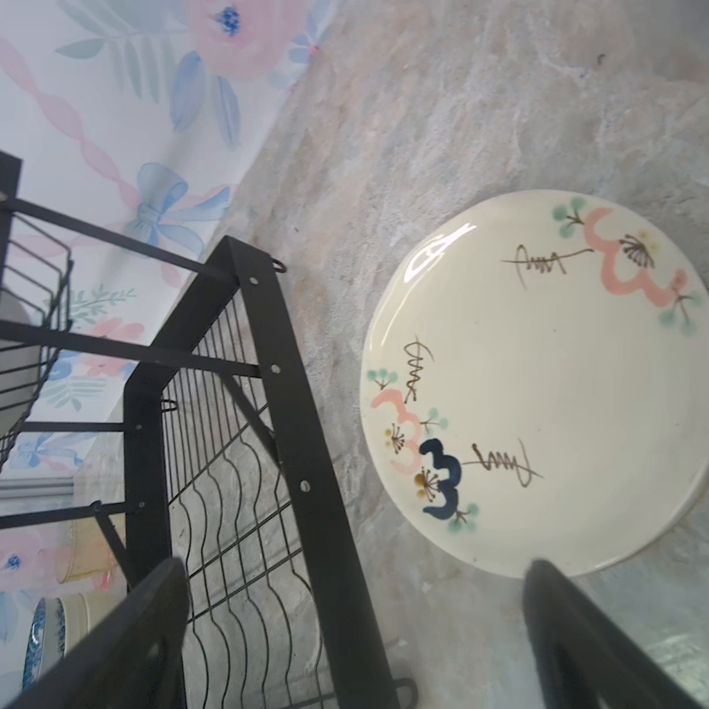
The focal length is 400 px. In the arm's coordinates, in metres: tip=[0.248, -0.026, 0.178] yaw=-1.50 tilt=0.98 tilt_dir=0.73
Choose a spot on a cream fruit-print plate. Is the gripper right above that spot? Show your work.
Cream fruit-print plate: pixel (546, 392)
Where the gripper would land: (550, 517)
Error right in the picture: about 0.003 m
Error up in the picture: about 0.060 m
Picture right, in the arm's axes = (cos(yaw), sin(yaw)) = (cos(-1.50), sin(-1.50)) = (0.071, -0.997)
Picture up, in the arm's axes = (-sin(yaw), cos(yaw)) = (0.997, 0.071)
Move = error right * picture right + error up * picture up = 0.003 * (0.071, -0.997) + 0.060 * (0.997, 0.071) = (0.060, 0.001) m
Goal = tip + move = (0.248, -0.026) + (0.060, 0.001) = (0.308, -0.025) m
Distance to move = sqrt(0.060^2 + 0.001^2) = 0.060 m
Lined up (within 0.02 m)? 0.060 >= 0.02, so no
